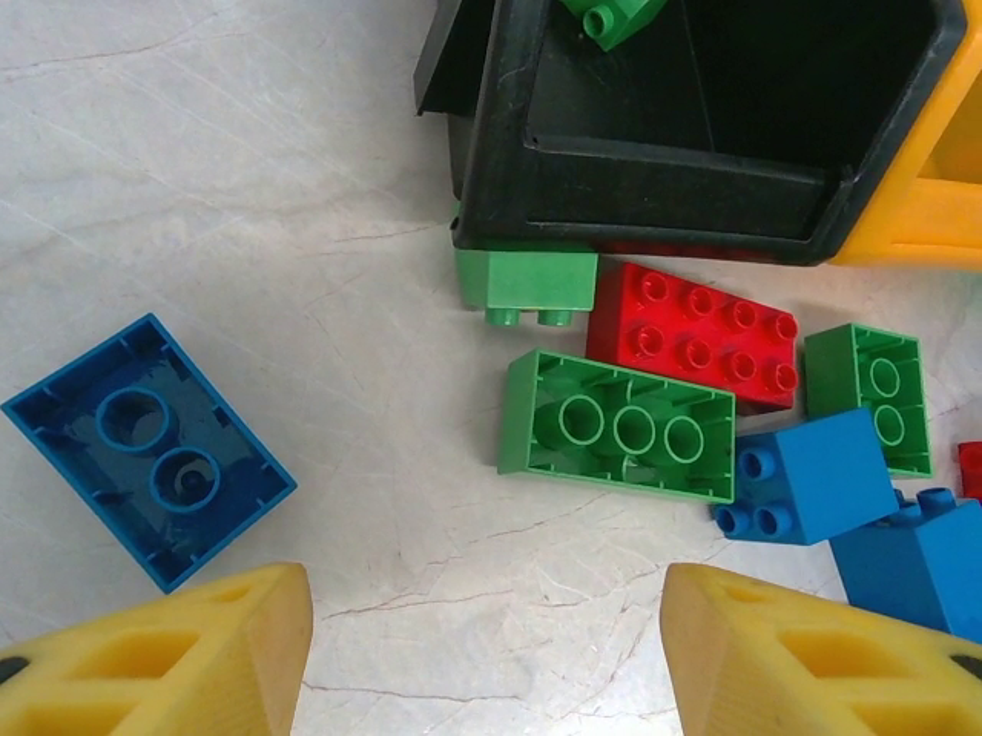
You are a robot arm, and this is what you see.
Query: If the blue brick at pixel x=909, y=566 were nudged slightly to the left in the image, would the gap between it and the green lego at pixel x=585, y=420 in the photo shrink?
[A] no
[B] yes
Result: B
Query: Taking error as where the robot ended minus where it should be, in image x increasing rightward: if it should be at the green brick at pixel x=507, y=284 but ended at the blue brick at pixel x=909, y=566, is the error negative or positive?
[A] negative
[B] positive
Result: B
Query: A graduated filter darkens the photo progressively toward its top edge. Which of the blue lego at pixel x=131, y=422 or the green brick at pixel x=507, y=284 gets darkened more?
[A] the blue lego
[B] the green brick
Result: B
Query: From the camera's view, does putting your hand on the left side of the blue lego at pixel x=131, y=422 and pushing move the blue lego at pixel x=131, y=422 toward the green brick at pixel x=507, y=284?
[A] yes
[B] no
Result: A
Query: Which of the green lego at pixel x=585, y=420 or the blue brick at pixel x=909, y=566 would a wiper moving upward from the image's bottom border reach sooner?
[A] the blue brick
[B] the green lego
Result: A
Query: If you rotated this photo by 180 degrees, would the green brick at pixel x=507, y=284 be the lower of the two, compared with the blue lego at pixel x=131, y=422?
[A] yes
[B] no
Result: A
